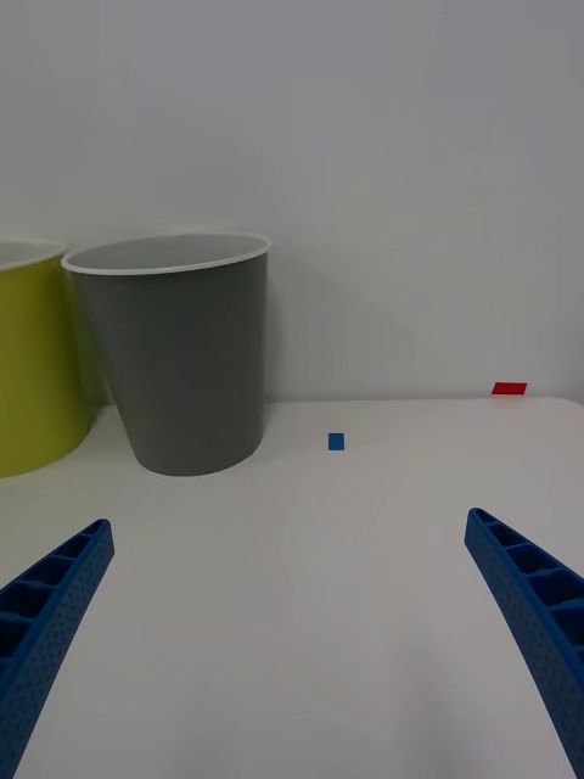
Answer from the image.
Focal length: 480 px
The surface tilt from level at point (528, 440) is 0°.
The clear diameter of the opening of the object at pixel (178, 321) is 19.3 centimetres.
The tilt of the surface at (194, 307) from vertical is 11°.
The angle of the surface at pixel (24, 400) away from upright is 4°.
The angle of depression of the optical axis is 27°.
